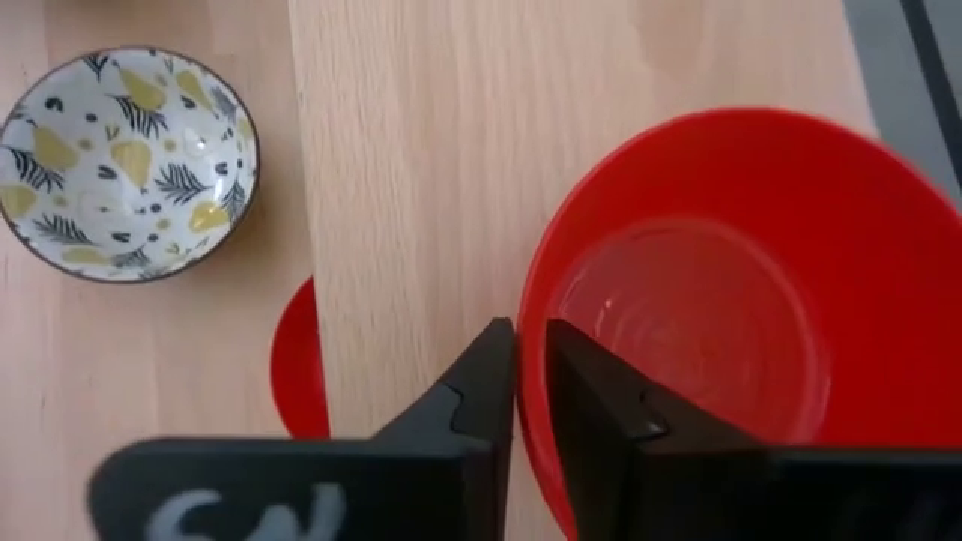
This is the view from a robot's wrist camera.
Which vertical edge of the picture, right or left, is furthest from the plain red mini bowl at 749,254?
left
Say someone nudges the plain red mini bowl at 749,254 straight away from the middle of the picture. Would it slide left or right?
right
